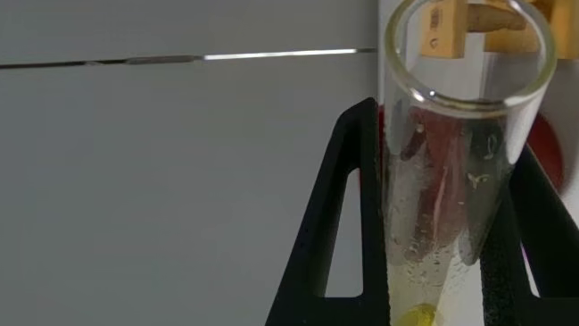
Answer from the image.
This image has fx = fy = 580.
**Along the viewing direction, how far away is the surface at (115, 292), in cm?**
About 46.0 cm

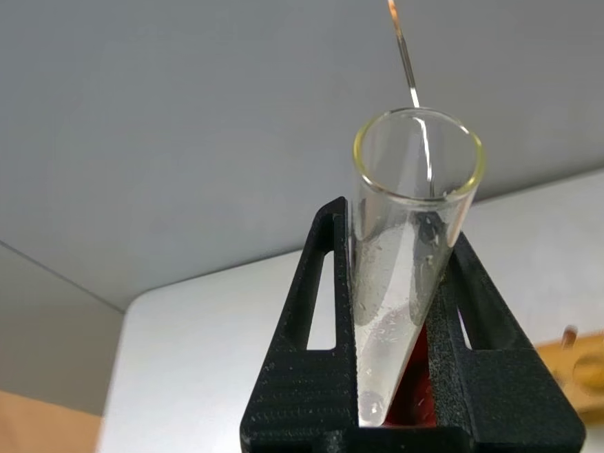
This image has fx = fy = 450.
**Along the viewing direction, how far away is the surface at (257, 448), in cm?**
About 6.8 cm

